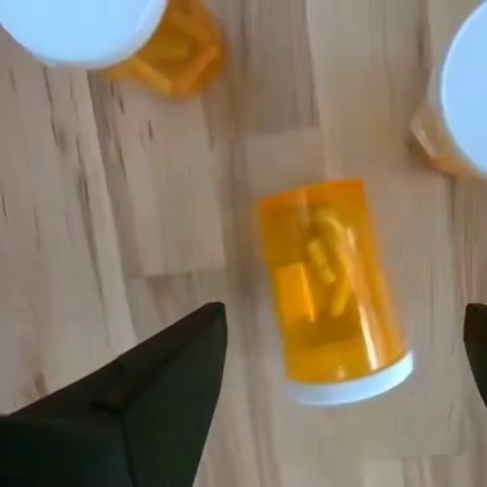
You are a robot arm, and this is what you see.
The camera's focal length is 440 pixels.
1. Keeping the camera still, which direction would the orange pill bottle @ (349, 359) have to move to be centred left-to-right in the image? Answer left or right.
left
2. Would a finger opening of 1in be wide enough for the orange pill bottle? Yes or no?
no
